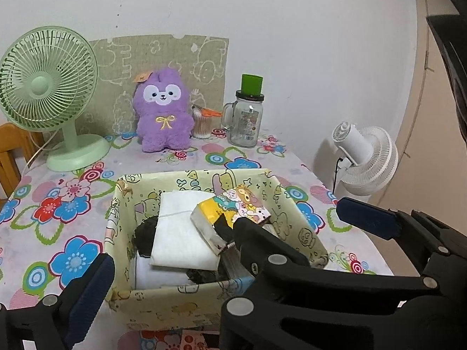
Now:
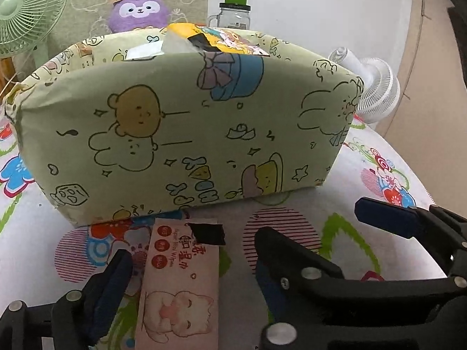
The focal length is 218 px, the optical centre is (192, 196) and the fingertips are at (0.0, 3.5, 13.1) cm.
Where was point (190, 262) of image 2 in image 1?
out of view
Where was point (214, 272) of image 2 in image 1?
out of view
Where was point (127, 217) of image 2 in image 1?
[165, 328]
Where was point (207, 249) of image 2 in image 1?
out of view
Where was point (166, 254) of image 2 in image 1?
out of view
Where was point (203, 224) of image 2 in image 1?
[211, 334]
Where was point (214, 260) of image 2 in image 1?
out of view
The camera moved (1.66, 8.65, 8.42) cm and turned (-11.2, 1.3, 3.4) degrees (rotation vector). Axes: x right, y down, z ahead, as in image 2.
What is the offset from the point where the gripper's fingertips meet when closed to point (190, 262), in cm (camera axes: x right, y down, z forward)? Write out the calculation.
Match in image 1: out of view, so can't triangulate
Depth ≈ 11.3 cm
Right of the camera ≈ -0.1 cm
Down from the camera ≈ 3.6 cm
From the fingertips = (right, down, depth) - fingertips = (-0.1, 3.6, 11.3) - (0.0, 3.5, 13.1) = (-0.1, 0.1, -1.8) cm
Between the fingers? yes
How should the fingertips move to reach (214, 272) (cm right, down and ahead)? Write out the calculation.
Match in image 1: out of view, so can't triangulate
Depth ≈ 11.1 cm
Right of the camera ≈ 1.2 cm
Down from the camera ≈ 4.0 cm
From the fingertips = (right, down, depth) - fingertips = (1.2, 4.0, 11.1) - (0.0, 3.5, 13.1) = (1.2, 0.5, -2.0) cm
Between the fingers? yes
